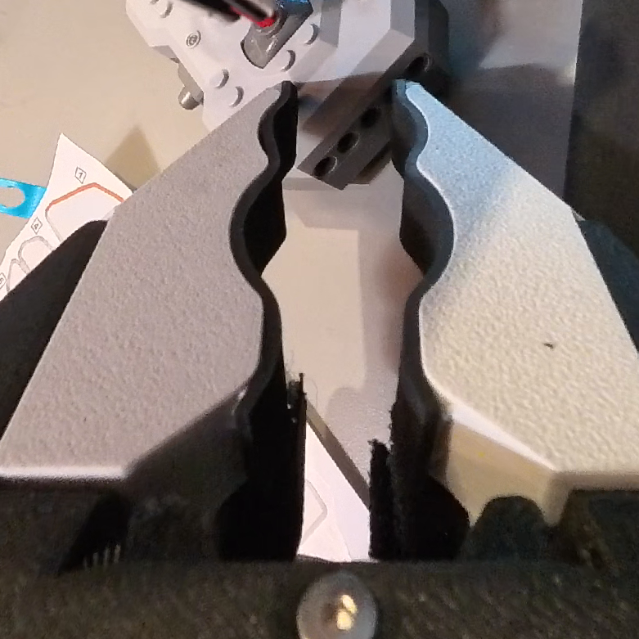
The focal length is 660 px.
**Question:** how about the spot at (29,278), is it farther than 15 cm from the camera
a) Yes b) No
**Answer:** b

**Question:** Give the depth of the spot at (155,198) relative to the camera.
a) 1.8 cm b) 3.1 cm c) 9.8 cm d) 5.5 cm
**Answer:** c

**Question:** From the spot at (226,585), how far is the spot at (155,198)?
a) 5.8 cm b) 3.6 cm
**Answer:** a

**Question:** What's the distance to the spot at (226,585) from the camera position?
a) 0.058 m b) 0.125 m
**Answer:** a

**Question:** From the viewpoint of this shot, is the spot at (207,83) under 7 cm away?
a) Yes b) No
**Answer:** b

